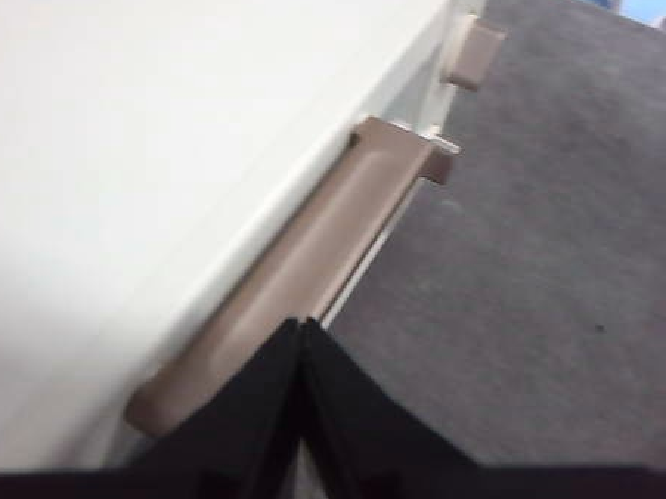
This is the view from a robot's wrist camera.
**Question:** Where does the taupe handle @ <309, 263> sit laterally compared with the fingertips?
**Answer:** Right: 0.2 cm.

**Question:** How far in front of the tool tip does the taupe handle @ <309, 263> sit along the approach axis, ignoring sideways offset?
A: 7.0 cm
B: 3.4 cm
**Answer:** A

